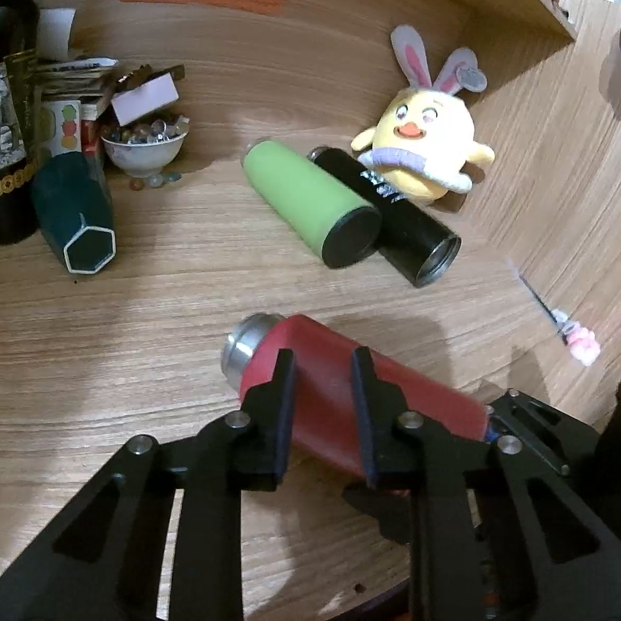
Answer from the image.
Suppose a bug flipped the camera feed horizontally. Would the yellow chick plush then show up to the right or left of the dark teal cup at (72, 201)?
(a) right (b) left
b
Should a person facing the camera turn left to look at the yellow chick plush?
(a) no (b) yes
b
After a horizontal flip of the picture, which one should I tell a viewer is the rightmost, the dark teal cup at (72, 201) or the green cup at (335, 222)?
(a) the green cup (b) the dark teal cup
b
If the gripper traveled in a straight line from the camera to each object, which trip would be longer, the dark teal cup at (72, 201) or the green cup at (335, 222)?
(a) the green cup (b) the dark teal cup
a
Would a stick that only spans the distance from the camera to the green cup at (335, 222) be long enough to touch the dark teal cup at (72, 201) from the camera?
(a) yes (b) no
a
